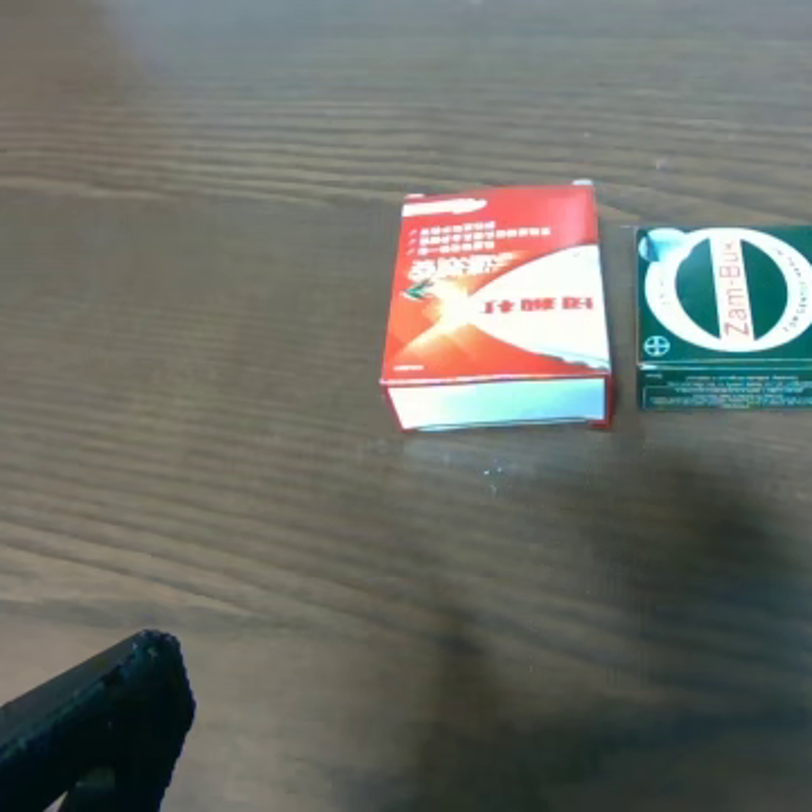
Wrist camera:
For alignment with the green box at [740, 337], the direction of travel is right.
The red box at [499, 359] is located 14.0 centimetres from the end effector's fingertips.
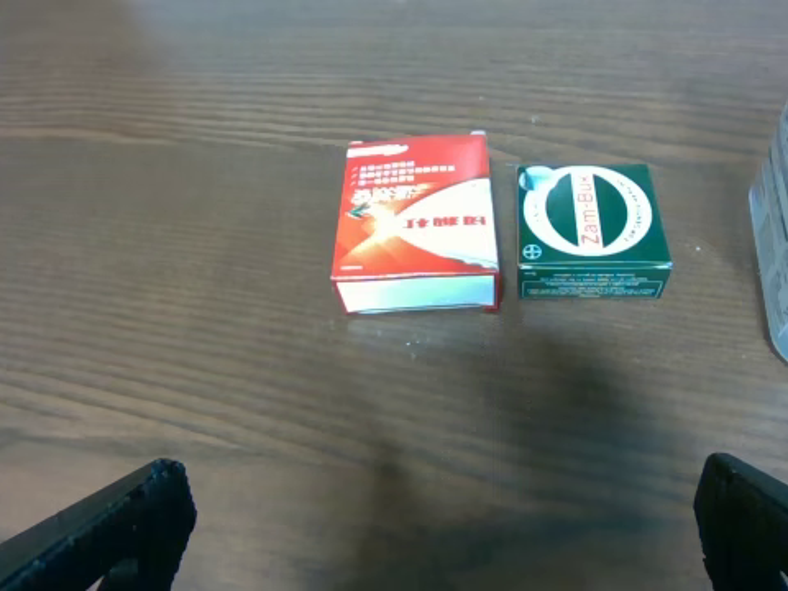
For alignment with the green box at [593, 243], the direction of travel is right.
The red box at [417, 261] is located 14.0 centimetres from the end effector's fingertips.
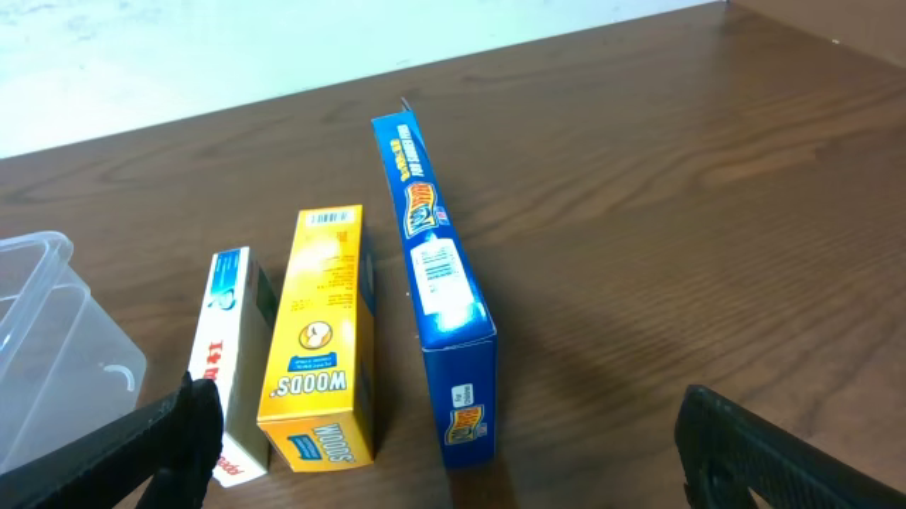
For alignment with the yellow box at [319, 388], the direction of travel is left.
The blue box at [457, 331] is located 6.2 centimetres from the end effector's fingertips.
